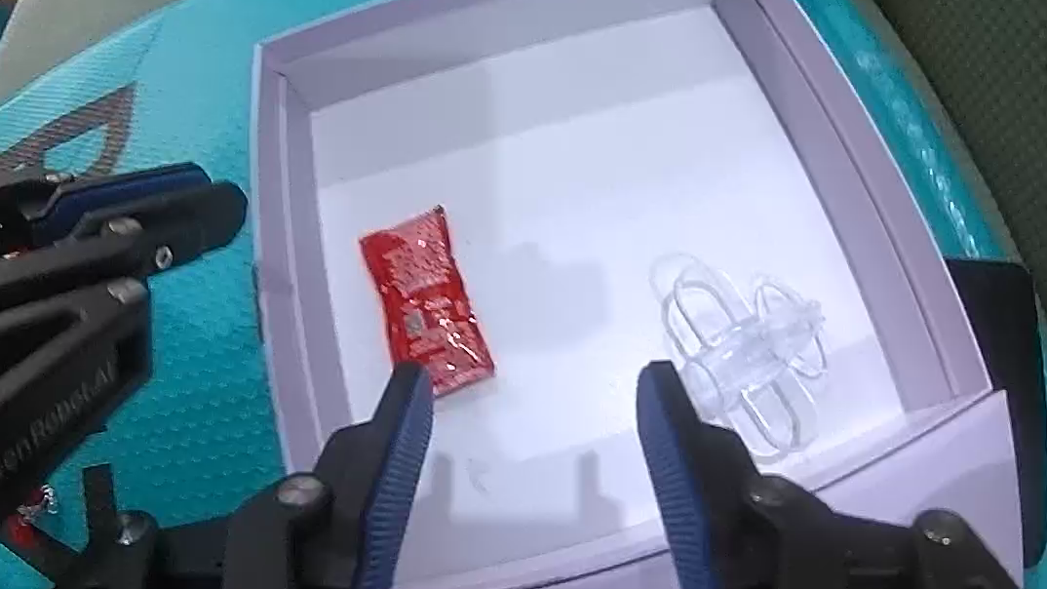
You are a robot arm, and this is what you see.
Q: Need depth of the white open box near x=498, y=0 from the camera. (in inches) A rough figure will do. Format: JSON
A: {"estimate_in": 10}
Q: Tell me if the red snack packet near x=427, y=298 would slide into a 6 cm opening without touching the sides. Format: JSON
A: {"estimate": true}
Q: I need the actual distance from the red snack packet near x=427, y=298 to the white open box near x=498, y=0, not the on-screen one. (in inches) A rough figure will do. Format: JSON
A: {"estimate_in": 5}
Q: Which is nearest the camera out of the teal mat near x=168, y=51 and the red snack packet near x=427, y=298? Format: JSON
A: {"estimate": "red snack packet"}
